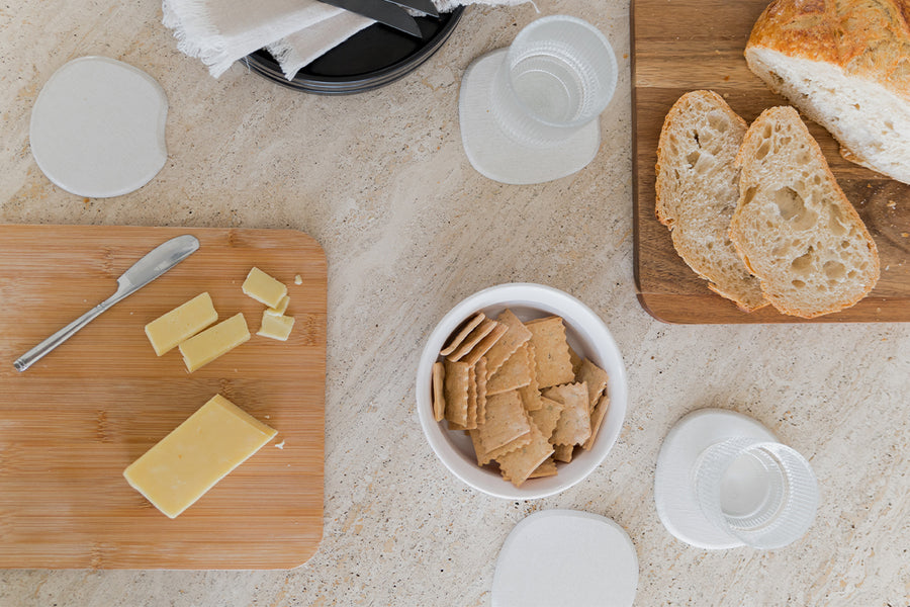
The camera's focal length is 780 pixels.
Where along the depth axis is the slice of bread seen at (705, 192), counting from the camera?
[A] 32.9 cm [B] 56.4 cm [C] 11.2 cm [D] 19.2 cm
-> B
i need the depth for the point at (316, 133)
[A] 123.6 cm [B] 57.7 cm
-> B
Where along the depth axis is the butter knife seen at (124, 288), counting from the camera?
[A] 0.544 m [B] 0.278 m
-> A
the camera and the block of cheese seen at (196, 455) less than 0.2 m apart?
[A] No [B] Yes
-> A
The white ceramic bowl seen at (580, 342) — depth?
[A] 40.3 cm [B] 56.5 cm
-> B
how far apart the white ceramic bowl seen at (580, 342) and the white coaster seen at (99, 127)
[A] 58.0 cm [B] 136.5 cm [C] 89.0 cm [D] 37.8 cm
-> D
